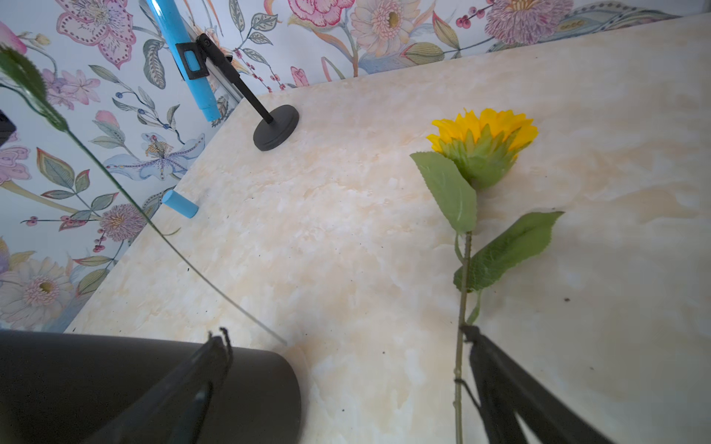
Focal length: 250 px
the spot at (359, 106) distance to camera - 431 millimetres
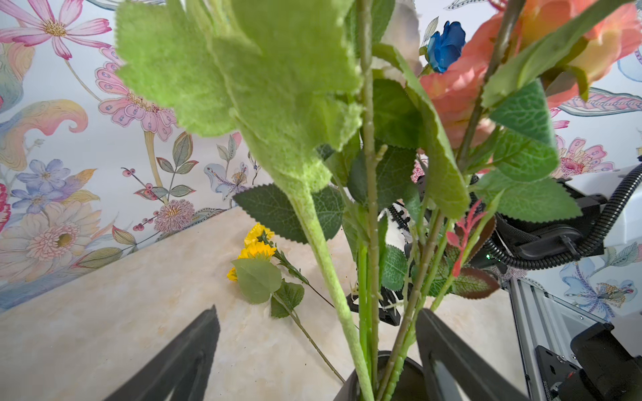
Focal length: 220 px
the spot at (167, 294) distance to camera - 395 millimetres
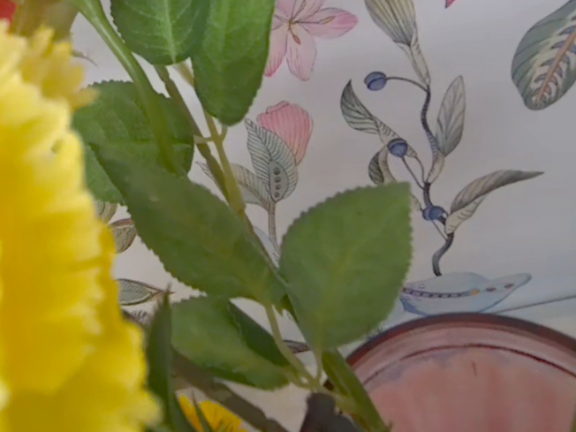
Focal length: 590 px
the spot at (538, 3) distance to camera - 329 millimetres
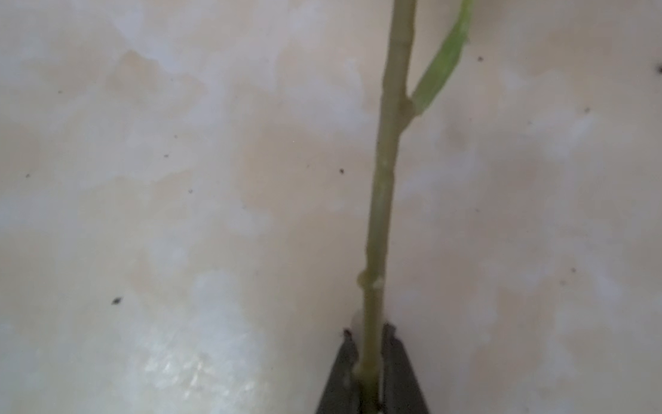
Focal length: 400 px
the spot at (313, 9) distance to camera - 93 millimetres
